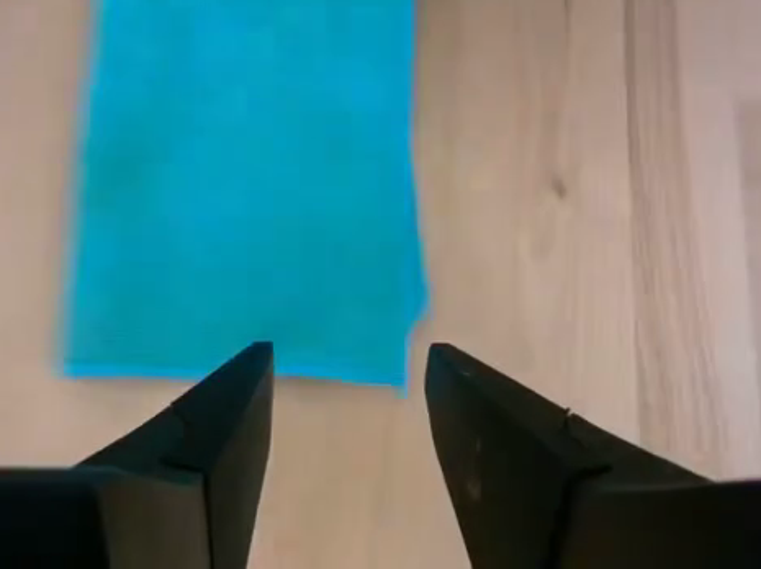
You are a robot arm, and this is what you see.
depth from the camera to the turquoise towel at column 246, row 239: 21.6 cm
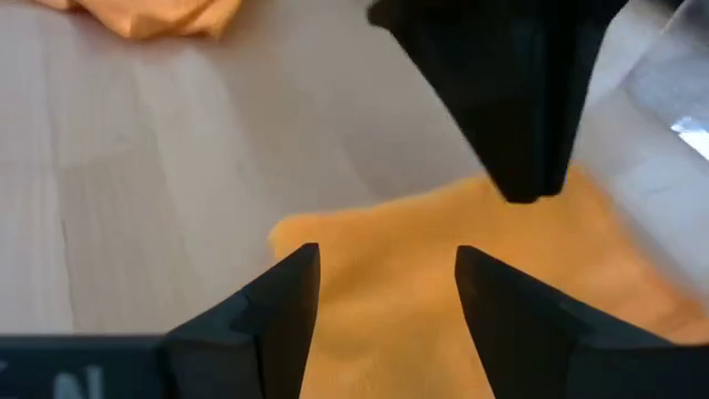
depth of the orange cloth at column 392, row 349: 15.4 cm
